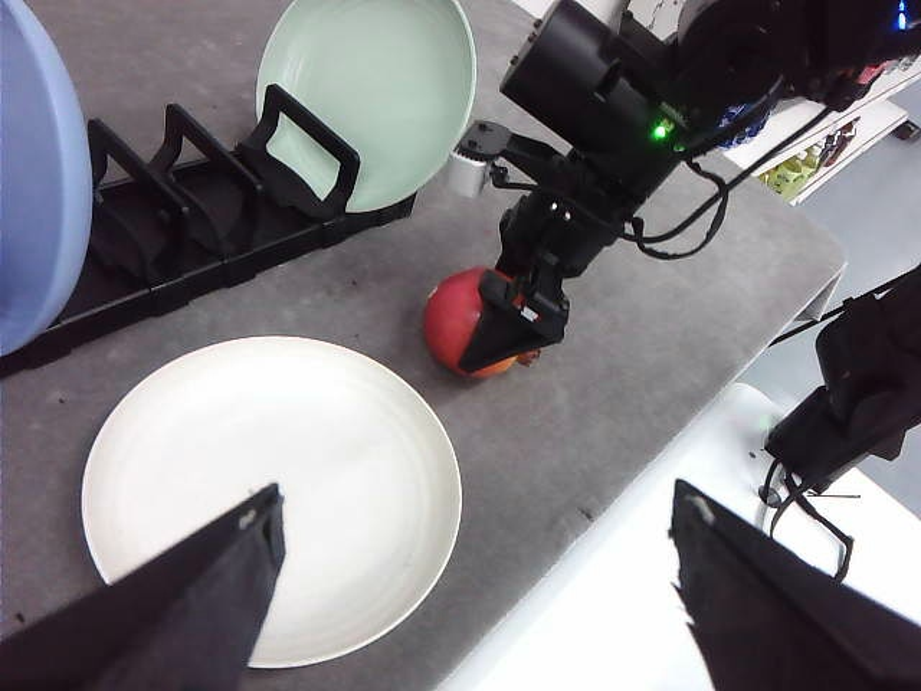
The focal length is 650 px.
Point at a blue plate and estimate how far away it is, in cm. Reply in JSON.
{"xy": [29, 173], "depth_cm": 35.7}
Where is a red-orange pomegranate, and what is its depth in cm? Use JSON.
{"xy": [458, 324], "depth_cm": 45.6}
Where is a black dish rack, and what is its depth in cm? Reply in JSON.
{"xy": [189, 216], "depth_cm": 41.3}
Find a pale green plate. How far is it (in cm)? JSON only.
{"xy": [376, 94], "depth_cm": 55.4}
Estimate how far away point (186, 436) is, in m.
0.39
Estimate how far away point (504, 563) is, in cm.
40.8
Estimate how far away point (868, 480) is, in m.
0.57
